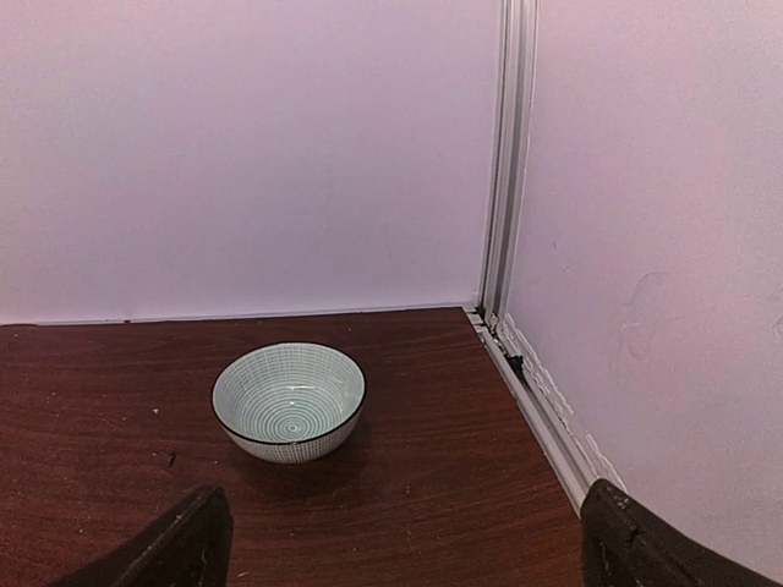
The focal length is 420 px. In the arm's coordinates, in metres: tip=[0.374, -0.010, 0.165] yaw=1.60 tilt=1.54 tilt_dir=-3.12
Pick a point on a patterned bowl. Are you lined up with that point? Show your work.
Patterned bowl: at (286, 400)
Spot straight below the gripper: below the image
Offset right in the image ≈ -0.088 m
Offset up in the image ≈ 0.185 m
Image right, in the arm's axes = (cos(yaw), sin(yaw)) = (cos(1.60), sin(1.60)) = (-0.029, 1.000)
Image up, in the arm's axes = (-sin(yaw), cos(yaw)) = (-1.000, -0.029)
Move = offset right × image right + offset up × image up = -0.088 × (-0.029, 1.000) + 0.185 × (-1.000, -0.029) = (-0.182, -0.093) m
New position = tip + move = (0.374, -0.010) + (-0.182, -0.093) = (0.192, -0.103) m
Distance to move = √((-0.182)² + (-0.093)²) = 0.204 m
Lined up (within 0.02 m)? 0.204 ≥ 0.02, so no
